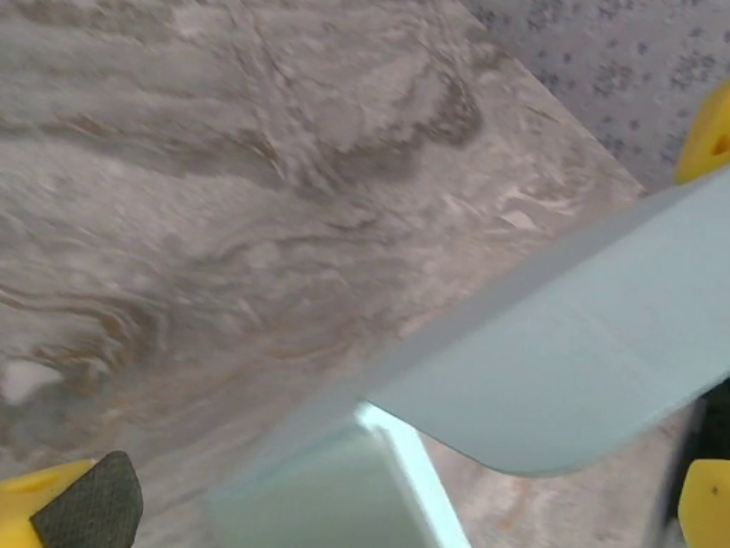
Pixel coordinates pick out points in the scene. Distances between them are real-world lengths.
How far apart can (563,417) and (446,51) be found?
0.522m

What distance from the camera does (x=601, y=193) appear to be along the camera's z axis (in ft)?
1.812

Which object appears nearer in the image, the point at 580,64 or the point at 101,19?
the point at 101,19

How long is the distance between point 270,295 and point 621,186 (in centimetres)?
43.6

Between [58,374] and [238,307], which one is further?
[238,307]

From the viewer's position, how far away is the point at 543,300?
12.5 centimetres

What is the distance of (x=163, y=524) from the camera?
0.761 feet

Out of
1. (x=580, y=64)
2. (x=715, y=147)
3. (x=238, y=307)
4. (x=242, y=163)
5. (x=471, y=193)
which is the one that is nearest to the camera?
(x=715, y=147)

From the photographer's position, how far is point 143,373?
26.2 centimetres

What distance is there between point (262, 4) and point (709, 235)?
1.428ft

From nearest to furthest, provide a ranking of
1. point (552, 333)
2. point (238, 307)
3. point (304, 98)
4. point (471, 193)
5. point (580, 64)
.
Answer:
1. point (552, 333)
2. point (238, 307)
3. point (304, 98)
4. point (471, 193)
5. point (580, 64)

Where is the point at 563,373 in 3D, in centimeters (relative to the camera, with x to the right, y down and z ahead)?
(4.2, 2.1, 11.3)

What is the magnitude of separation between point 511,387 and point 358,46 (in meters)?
0.440

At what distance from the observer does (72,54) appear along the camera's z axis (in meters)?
0.346

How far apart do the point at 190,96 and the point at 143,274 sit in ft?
0.464

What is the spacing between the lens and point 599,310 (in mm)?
117

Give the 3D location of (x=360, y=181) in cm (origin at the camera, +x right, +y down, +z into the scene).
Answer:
(-0.3, -6.6, 39.9)

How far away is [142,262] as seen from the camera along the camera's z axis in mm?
292

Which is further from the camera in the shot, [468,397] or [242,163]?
[242,163]

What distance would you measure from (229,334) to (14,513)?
0.721 feet

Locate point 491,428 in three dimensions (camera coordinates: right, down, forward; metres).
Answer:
(0.027, 0.033, 0.116)

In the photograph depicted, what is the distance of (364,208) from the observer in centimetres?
38.6

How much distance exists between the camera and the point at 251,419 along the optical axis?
272 mm
